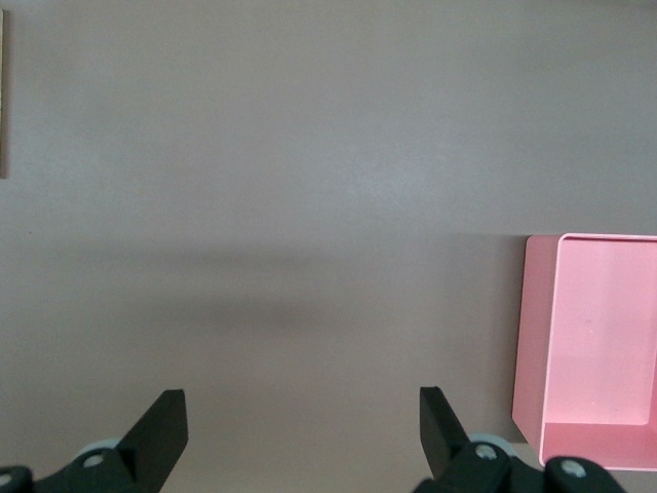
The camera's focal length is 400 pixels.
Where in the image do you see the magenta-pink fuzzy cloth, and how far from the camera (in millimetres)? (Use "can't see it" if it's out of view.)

can't see it

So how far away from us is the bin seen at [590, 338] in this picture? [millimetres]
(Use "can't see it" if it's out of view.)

621 mm

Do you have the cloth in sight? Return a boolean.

false

